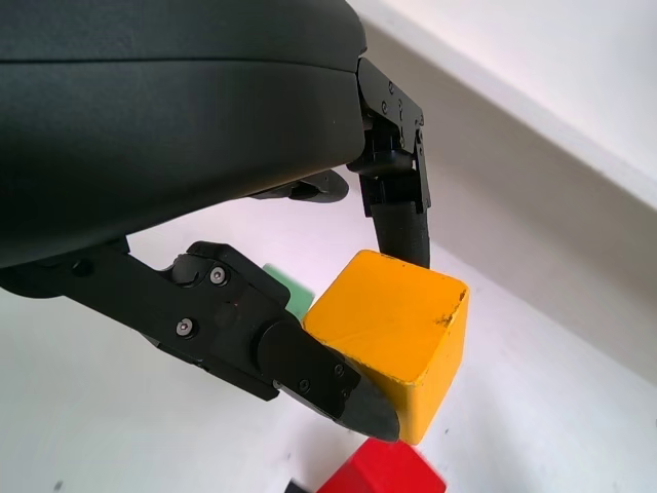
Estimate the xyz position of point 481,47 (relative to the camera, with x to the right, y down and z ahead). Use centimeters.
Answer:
(19.0, -24.0, 49.2)

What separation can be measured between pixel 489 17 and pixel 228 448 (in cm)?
53.1

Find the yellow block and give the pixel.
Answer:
[395,333]

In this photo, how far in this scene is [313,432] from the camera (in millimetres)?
254

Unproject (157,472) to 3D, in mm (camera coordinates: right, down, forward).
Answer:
(-82, 111, 192)

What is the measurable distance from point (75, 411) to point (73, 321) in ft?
0.187

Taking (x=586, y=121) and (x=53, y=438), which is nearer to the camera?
(x=53, y=438)

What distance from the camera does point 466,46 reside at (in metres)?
0.491

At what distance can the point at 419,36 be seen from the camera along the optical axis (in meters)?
0.477

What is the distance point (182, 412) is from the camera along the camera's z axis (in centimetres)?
22.3

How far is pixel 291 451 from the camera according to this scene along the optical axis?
236mm

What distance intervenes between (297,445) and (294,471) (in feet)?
0.055

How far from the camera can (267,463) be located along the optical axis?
0.224m

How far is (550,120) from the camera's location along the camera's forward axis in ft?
1.694

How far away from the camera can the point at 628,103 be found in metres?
0.517

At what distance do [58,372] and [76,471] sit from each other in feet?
0.174

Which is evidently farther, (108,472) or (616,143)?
(616,143)
